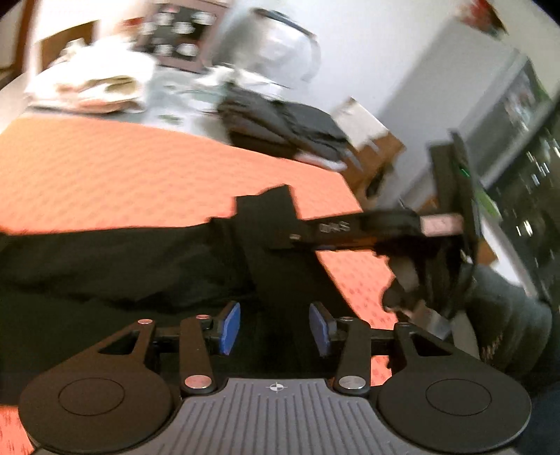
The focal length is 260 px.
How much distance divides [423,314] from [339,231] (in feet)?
0.275

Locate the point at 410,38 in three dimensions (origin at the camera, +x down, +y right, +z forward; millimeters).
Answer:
(-1103, 716, 941)

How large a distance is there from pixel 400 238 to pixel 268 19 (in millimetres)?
832

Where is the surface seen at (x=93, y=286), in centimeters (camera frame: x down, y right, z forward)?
(3.9, -16.6, 19.5)

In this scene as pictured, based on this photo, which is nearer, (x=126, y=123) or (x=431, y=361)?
(x=431, y=361)

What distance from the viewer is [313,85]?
1.124 m

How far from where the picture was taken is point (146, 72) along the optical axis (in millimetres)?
430

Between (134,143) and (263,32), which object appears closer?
(134,143)

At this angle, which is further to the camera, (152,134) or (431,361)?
(152,134)

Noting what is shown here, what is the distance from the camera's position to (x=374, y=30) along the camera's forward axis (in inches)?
35.58

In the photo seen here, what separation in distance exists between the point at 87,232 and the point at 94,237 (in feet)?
0.042

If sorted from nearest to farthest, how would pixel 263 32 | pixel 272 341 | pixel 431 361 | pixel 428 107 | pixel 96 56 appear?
1. pixel 431 361
2. pixel 272 341
3. pixel 96 56
4. pixel 263 32
5. pixel 428 107

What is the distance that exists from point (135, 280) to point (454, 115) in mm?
1407

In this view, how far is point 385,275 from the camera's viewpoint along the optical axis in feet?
1.577

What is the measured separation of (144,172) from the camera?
358mm

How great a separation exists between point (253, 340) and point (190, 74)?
2.856ft

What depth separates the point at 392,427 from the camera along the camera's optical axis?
4.1 centimetres

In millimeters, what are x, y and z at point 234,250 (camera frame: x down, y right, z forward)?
(7, -49, 301)

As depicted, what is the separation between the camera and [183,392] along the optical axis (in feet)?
0.179

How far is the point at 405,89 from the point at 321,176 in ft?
3.668

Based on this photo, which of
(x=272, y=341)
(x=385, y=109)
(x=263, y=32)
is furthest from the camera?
(x=385, y=109)

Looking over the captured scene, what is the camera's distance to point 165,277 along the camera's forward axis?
232 mm

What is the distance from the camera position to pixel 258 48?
2.133 ft
